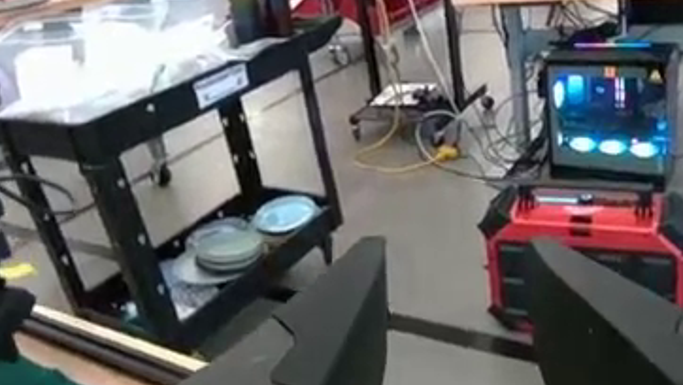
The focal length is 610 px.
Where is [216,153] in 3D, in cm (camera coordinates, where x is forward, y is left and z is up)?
(353.6, 69.5, 22.2)

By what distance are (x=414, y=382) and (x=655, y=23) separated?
1729mm

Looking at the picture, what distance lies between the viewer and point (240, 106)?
2.284 metres

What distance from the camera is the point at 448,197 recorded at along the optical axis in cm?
259.5

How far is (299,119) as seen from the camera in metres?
3.711

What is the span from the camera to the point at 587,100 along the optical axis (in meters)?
2.372

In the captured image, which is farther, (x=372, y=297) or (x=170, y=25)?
(x=170, y=25)

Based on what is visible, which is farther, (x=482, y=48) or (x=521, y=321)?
(x=482, y=48)

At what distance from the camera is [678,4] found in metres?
2.251

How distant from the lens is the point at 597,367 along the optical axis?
0.245 feet

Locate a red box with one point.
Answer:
(589,248)

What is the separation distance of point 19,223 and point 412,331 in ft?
7.361

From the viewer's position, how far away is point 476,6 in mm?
2294

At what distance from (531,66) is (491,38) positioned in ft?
5.370

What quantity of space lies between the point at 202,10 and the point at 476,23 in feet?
11.062

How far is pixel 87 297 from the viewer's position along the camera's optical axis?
195.1 cm

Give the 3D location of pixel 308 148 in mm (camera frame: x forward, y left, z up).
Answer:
(3265, 165, 236)

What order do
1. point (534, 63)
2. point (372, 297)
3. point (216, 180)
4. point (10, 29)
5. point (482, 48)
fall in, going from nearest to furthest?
point (372, 297) < point (10, 29) < point (534, 63) < point (216, 180) < point (482, 48)
